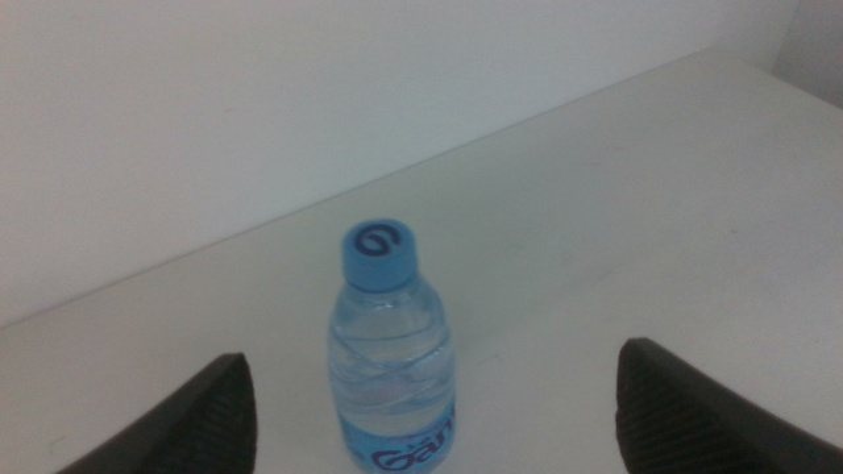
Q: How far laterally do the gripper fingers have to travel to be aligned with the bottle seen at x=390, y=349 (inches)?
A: 0.7 left
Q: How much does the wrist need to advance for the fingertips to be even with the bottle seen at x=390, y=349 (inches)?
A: 5.0
